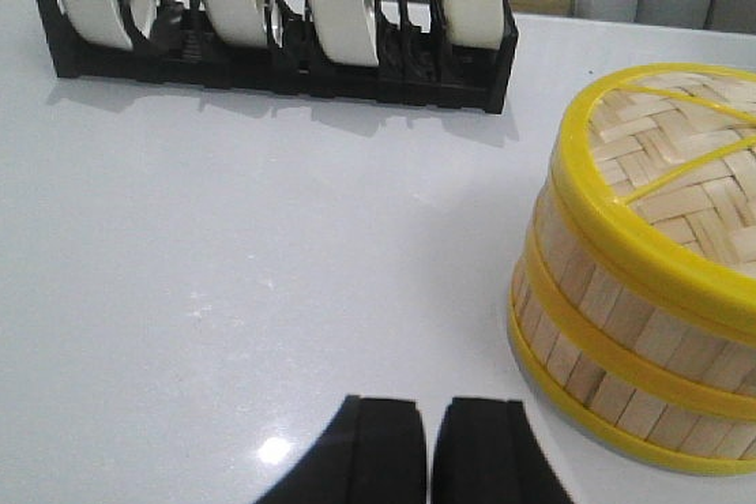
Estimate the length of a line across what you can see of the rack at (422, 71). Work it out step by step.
True span ≈ 40.4 cm
Opposite edges: (52, 56), (514, 56)
Apparent span = 514 − 52 = 462 px
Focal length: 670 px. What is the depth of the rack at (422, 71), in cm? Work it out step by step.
Distance = focal length × true span / apparent span = 670 × 40.4 / 462 = 58.6 cm
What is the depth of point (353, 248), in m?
0.490
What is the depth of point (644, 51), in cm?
78.6
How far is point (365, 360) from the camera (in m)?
0.418
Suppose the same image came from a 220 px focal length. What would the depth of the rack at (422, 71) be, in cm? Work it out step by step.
Distance = focal length × true span / apparent span = 220 × 40.4 / 462 = 19.2 cm
